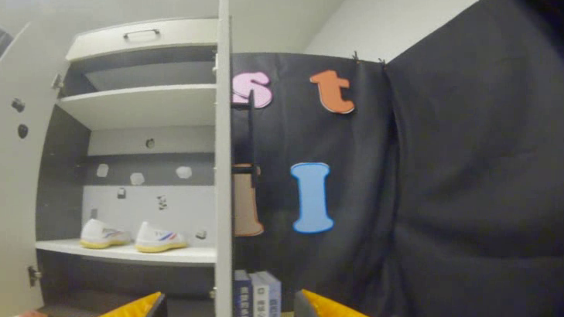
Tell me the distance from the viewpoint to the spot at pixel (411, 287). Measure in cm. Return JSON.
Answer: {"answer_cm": 84}
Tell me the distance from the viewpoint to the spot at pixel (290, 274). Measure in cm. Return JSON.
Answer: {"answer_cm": 89}
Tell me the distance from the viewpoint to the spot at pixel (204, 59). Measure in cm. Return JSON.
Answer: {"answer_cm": 68}
